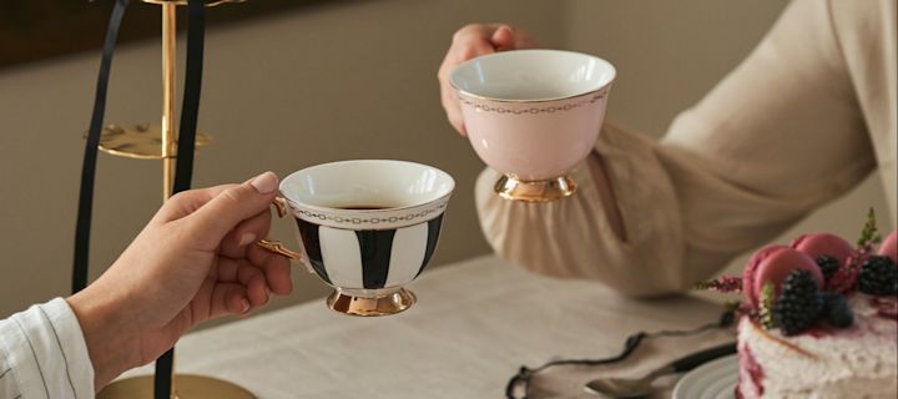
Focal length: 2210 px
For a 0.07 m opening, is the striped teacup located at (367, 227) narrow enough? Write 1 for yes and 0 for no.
0
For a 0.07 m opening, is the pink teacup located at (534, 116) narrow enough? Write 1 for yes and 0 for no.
0
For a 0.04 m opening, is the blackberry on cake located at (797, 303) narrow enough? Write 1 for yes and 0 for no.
1
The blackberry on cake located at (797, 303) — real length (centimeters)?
roughly 3.5 cm
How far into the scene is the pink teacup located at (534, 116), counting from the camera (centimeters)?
roughly 123.8 cm
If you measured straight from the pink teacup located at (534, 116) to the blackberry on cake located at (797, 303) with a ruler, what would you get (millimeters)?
roughly 186 mm
